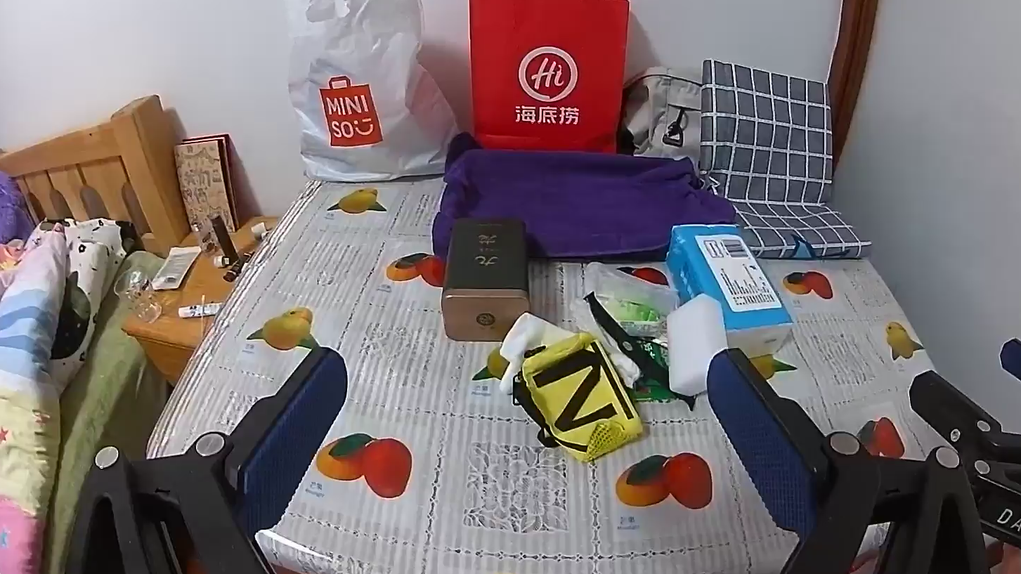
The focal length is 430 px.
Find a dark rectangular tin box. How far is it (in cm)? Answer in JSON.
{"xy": [487, 278], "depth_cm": 39.6}
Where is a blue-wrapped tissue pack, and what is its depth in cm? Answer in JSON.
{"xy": [729, 285], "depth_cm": 40.2}
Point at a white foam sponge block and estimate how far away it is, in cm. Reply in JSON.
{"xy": [698, 341], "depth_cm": 35.0}
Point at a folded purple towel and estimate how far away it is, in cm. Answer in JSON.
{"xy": [571, 201], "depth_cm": 61.0}
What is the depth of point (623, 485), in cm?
29.5
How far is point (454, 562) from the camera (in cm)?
23.9
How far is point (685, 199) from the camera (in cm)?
58.4
